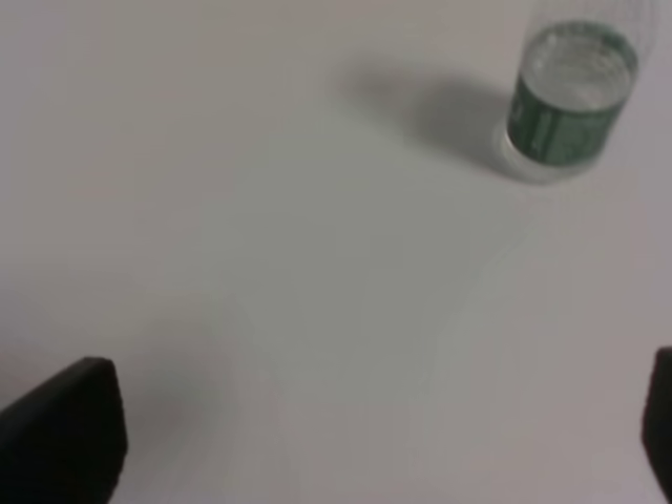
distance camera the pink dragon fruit There isn't a pink dragon fruit in this view.
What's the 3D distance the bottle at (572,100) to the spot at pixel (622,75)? ~1 inch
